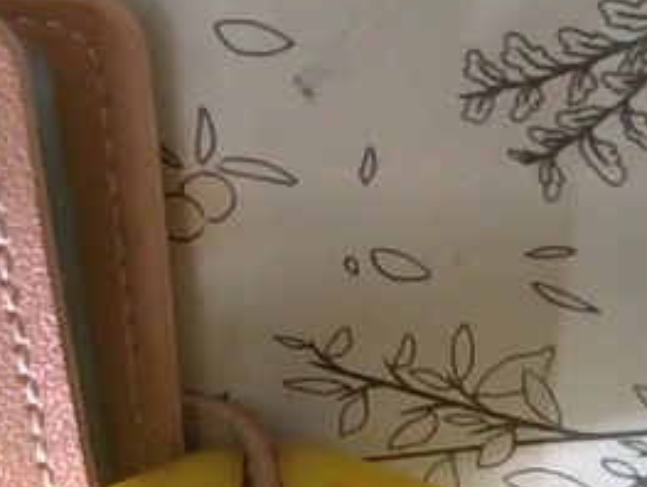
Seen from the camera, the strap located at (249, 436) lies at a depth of 9.3 cm.
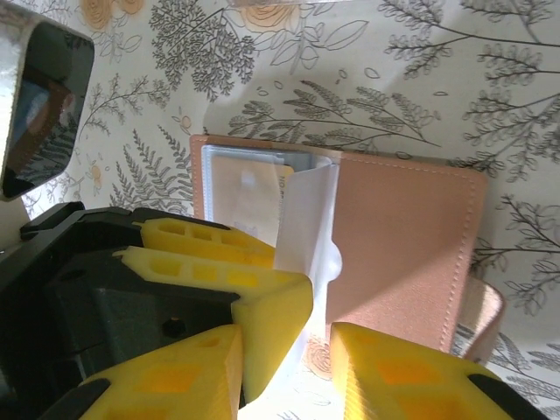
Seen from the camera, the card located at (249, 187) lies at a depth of 17.7 cm.
